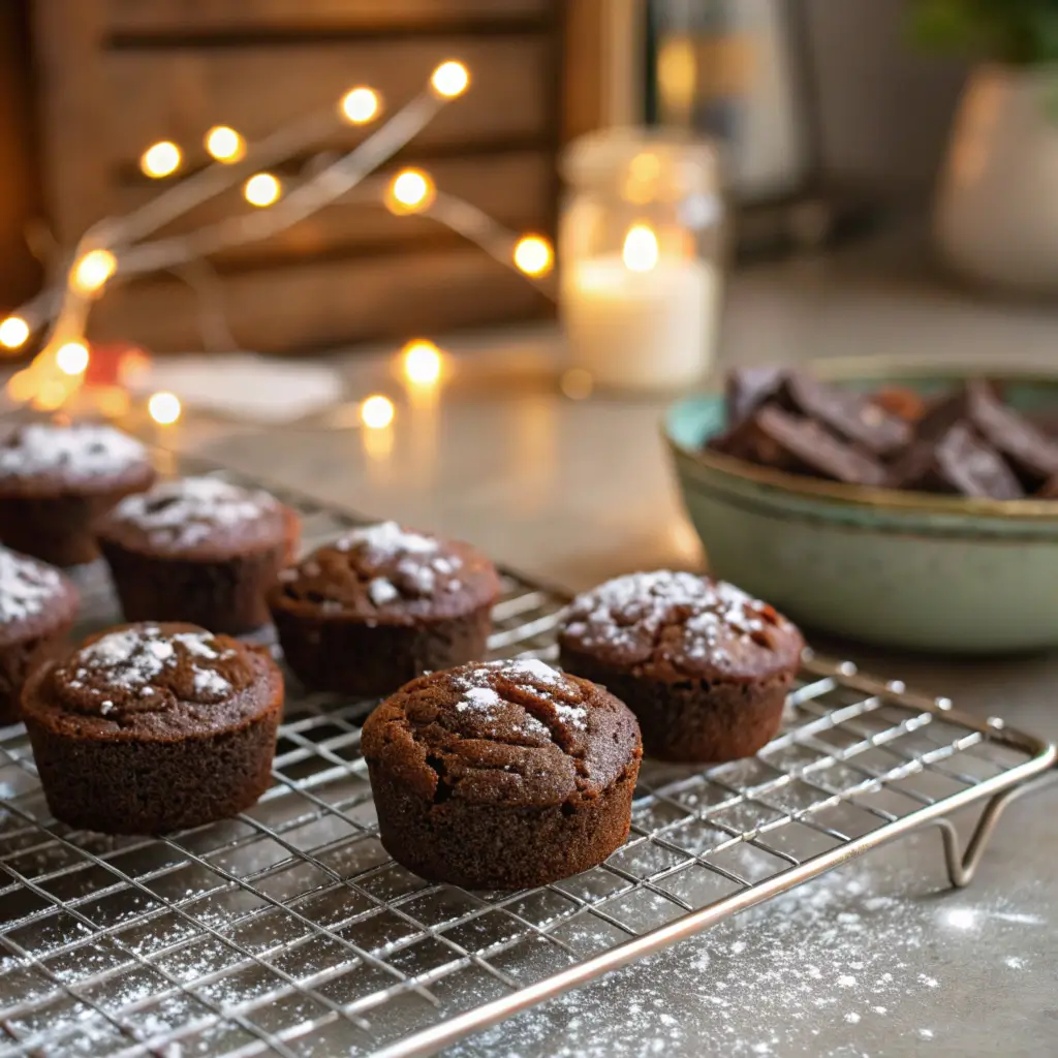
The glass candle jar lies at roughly 1080 millimeters from the camera.
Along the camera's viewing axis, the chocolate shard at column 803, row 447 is 788 millimeters out.
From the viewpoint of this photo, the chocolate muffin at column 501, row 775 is 633 millimeters away.
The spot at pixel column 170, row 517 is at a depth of 768 millimeters.
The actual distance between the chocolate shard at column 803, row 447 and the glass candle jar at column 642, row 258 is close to 309 millimeters.
